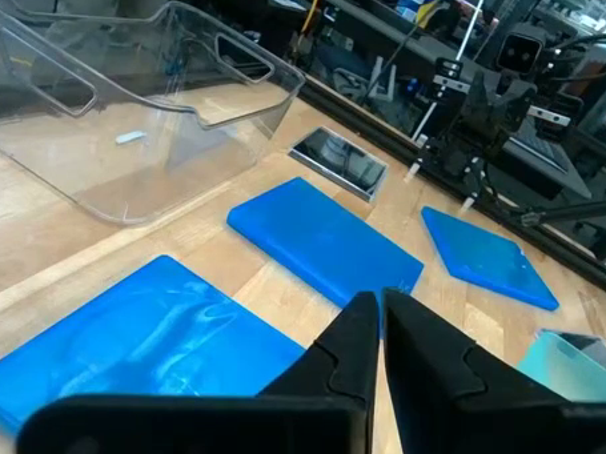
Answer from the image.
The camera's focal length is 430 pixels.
How far is point x=12, y=320 from me, looking through this camera? I need it in centimeters.
Answer: 24.1
Can you estimate how far point x=183, y=369 is from point x=308, y=227? I need it in centimeters.
Answer: 21.7
In this image, which is closer: point x=175, y=61 or point x=183, y=369?
Answer: point x=183, y=369
Which would the camera see as farther away: point x=308, y=227 or point x=89, y=85?
Answer: point x=308, y=227
Point x=17, y=28 — depth? I need it in centimeters.
Answer: 28.0
